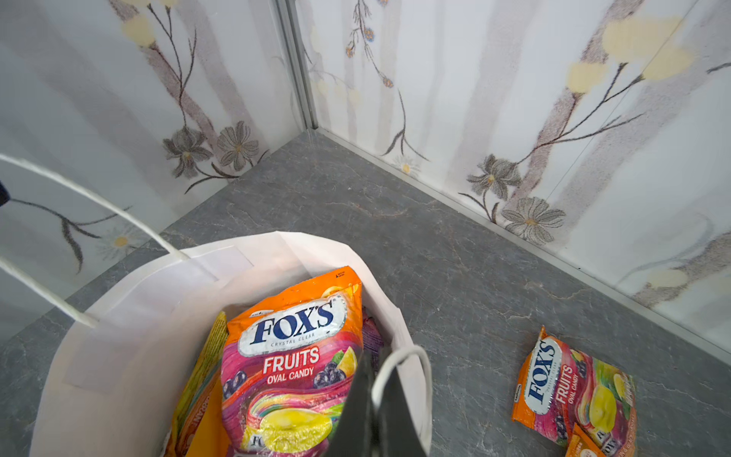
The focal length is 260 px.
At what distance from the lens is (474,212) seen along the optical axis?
0.560 m

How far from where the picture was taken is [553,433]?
324 millimetres

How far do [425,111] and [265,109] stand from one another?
38.5 cm

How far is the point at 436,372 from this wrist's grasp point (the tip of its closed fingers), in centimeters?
33.8

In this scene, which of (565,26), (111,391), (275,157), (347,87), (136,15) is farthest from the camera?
(275,157)

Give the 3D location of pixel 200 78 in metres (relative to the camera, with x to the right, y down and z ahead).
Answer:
(-0.330, -0.250, 0.487)

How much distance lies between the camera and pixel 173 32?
0.426 m

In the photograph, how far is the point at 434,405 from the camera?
1.168 ft

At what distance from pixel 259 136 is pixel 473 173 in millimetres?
513

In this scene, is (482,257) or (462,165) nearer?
(482,257)

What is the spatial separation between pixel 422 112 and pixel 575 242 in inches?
14.32

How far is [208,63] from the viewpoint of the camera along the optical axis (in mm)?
485

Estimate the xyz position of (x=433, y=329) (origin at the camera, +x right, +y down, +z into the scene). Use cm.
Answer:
(9.3, 16.4, 41.2)

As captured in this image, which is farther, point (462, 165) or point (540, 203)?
point (462, 165)

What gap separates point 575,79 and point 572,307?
1.088ft

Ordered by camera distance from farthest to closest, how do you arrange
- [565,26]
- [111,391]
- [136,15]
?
1. [136,15]
2. [565,26]
3. [111,391]

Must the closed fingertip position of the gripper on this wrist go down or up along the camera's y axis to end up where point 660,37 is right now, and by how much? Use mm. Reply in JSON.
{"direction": "up", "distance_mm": 233}

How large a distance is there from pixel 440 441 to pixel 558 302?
28.3 centimetres

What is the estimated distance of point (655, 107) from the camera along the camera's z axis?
0.310 m

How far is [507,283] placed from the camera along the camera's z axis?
456mm

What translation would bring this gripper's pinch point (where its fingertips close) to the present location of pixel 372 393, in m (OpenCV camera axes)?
(0.000, -0.008, -0.027)

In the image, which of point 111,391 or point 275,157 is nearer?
point 111,391

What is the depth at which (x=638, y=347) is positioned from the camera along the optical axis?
1.306ft

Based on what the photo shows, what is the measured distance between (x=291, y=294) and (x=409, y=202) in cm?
36.9

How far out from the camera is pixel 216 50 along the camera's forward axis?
1.595 feet

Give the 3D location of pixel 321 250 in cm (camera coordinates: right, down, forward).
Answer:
(-4.6, 2.4, 22.2)

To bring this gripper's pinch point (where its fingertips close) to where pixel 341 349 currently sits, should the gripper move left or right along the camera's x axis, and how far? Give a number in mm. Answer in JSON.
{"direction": "left", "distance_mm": 25}
